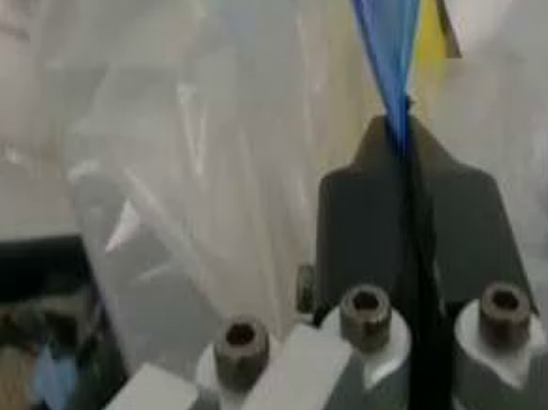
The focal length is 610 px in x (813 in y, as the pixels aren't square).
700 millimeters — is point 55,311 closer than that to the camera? yes
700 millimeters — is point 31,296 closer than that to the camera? yes
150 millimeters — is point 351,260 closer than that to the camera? yes
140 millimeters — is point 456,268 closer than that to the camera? yes
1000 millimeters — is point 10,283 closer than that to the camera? yes
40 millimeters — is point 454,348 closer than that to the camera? no
